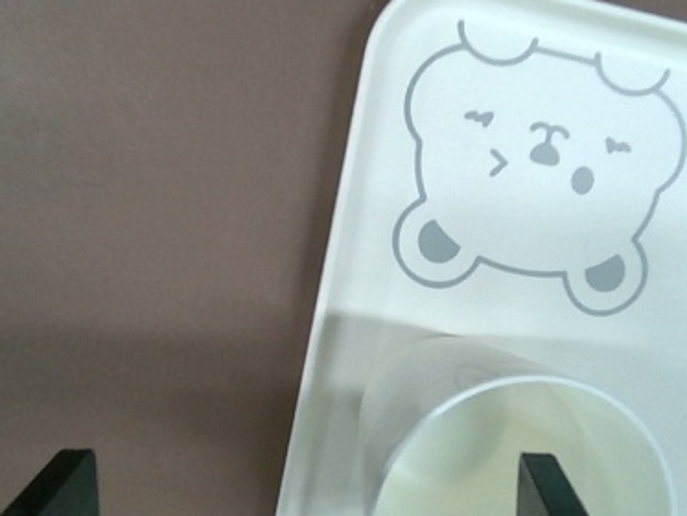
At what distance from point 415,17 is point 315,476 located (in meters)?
0.157

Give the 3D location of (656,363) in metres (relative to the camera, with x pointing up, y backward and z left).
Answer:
(-0.038, -0.260, -0.114)

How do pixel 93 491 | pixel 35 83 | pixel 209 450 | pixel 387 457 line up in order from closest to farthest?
pixel 93 491
pixel 387 457
pixel 35 83
pixel 209 450

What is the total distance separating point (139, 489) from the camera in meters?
0.246

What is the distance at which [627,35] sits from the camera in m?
0.240

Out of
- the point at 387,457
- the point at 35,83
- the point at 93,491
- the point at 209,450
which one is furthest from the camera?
the point at 209,450

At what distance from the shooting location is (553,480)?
13.6 centimetres

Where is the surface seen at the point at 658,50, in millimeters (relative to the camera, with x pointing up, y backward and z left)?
(72, -243, -110)

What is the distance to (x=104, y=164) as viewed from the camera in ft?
0.758

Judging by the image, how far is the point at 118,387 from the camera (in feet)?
0.790

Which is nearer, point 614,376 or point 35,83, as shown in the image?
point 35,83

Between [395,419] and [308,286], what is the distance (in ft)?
0.199

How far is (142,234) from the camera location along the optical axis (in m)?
0.235

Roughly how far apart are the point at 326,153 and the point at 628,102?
10.7 cm

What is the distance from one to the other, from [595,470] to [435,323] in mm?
68

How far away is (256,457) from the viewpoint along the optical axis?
9.82 inches

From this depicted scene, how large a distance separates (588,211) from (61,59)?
0.183 meters

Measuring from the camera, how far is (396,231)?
9.49 inches

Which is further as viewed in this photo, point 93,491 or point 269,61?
point 269,61

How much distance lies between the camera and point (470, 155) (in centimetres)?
24.1

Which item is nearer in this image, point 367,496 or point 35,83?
point 367,496

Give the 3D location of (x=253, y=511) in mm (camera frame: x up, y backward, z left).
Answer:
(-88, -252, 31)

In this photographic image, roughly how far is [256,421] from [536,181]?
0.127 metres
